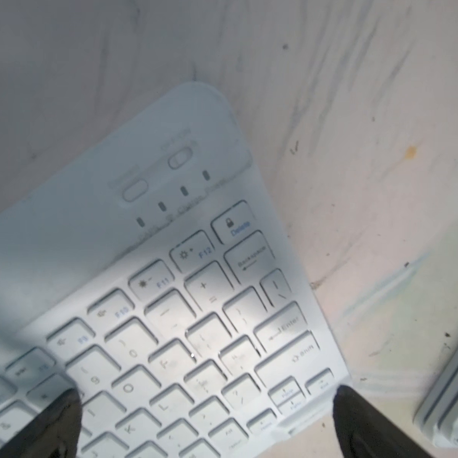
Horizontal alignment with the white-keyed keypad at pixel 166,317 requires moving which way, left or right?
Left.
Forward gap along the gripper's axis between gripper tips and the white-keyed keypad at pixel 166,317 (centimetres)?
Around 1.1 cm.
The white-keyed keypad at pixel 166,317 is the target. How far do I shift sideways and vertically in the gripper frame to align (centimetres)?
1.6 cm to the left, 2.3 cm up.
